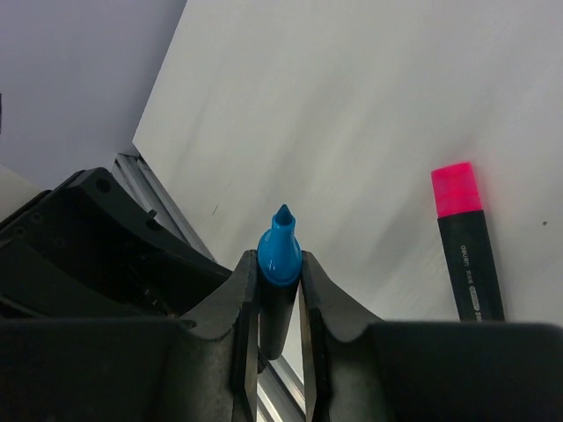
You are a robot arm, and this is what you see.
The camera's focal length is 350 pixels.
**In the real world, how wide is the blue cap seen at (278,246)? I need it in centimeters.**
1.4 cm

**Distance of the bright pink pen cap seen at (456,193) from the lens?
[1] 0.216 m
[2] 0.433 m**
[1] 0.216 m

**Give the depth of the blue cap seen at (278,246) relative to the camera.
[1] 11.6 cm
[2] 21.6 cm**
[1] 11.6 cm

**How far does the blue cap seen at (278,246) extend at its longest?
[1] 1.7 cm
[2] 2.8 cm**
[2] 2.8 cm

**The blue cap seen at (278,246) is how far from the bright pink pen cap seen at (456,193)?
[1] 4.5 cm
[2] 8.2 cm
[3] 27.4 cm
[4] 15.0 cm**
[4] 15.0 cm

